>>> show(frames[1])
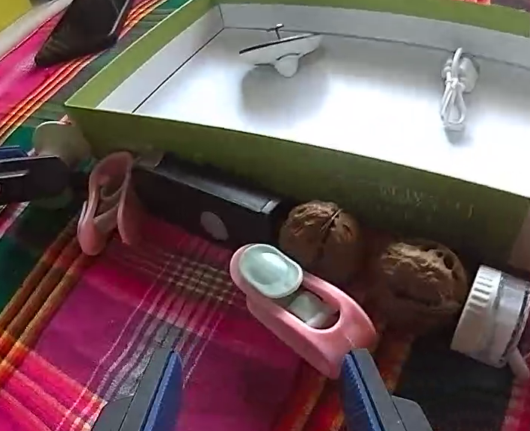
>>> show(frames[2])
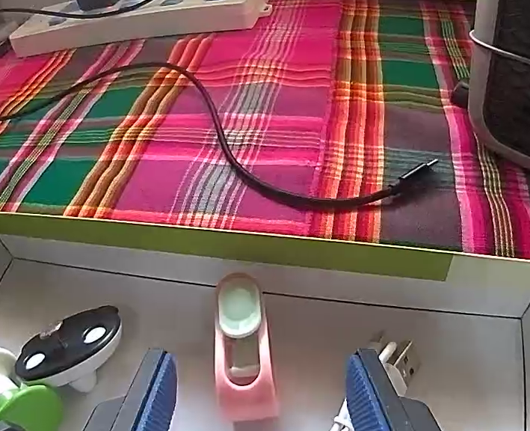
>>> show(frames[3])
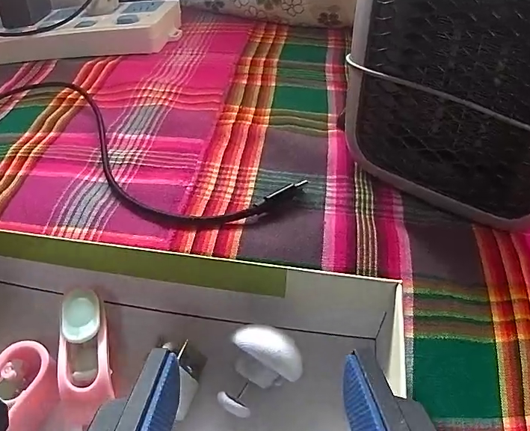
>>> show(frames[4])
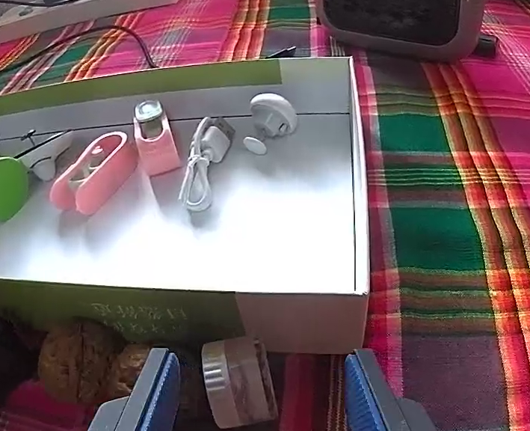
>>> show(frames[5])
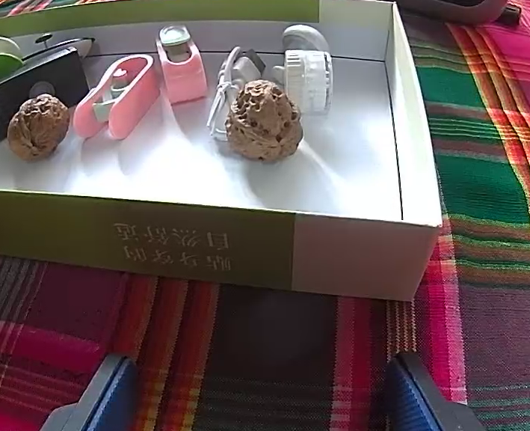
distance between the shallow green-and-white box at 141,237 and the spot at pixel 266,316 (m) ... 0.04
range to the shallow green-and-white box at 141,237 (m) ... 0.13
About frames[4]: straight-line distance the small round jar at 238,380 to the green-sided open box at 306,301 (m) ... 0.03
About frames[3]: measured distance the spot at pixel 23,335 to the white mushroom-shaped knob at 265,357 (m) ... 0.10
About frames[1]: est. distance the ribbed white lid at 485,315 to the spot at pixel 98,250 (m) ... 0.15
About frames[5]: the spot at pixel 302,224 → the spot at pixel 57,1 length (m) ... 0.34
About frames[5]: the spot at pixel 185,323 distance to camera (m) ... 0.13
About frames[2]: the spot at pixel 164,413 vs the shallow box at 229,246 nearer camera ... spot at pixel 164,413
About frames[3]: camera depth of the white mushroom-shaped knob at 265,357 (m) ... 0.14
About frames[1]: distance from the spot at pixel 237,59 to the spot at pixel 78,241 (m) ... 0.15
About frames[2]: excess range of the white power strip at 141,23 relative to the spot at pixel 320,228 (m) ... 0.16
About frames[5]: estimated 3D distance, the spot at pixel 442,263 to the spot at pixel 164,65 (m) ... 0.14
